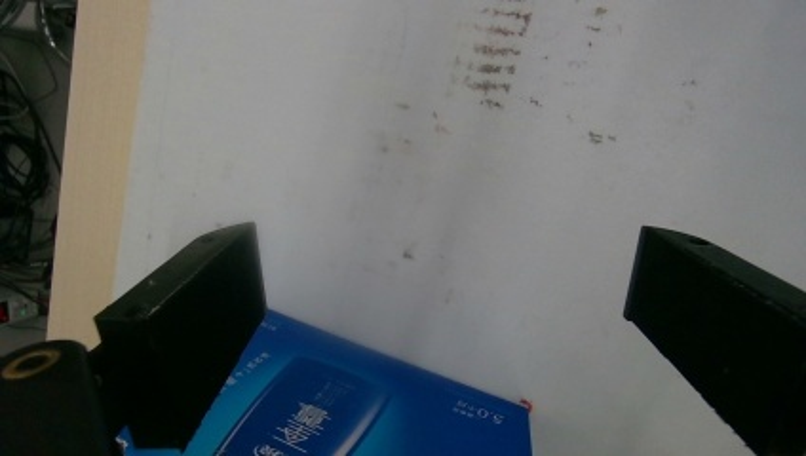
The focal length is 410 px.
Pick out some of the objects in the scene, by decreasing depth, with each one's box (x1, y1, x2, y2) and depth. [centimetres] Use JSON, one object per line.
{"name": "black cable", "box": [0, 133, 49, 207], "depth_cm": 125.1}
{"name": "black cable", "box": [0, 28, 61, 104], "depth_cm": 116.8}
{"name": "blue box", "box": [184, 312, 532, 456], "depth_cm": 23.9}

